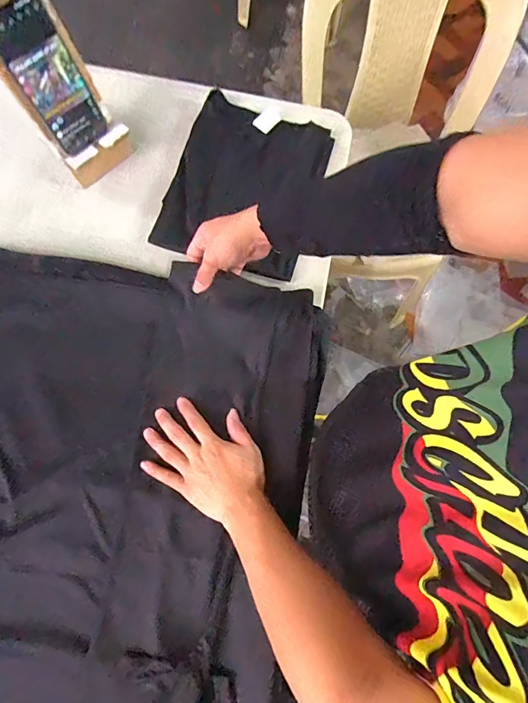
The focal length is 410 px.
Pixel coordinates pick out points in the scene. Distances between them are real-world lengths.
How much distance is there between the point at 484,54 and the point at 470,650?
49.08 inches

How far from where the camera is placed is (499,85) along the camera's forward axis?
4.150 feet

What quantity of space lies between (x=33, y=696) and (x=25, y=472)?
25.3 centimetres

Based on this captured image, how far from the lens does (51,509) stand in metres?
0.507

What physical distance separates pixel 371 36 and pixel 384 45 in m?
0.039

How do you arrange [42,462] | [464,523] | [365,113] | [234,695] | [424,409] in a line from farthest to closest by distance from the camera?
[365,113] → [42,462] → [234,695] → [424,409] → [464,523]

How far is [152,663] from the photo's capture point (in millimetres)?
448

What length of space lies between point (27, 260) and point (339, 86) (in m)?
1.823

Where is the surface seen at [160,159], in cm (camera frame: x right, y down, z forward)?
(-16.6, -30.5, 66.6)

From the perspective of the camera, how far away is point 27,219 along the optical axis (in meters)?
0.655

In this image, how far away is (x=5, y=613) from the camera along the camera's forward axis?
0.469m

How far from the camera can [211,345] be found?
1.841 feet

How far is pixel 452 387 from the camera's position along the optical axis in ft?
0.885

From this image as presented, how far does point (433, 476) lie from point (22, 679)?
521 mm

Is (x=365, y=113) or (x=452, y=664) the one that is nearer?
(x=452, y=664)

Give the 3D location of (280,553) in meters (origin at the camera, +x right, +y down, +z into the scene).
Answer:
(0.016, 0.192, 0.377)

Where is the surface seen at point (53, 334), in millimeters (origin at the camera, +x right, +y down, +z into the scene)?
(-286, -23, 551)

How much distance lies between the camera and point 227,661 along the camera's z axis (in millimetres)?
447

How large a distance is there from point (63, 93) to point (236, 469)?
550 millimetres

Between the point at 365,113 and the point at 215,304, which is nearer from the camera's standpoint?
the point at 215,304

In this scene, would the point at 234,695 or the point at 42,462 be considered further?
the point at 42,462

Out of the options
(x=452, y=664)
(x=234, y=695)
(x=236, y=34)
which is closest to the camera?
(x=452, y=664)

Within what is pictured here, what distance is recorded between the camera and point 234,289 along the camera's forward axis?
0.572 metres
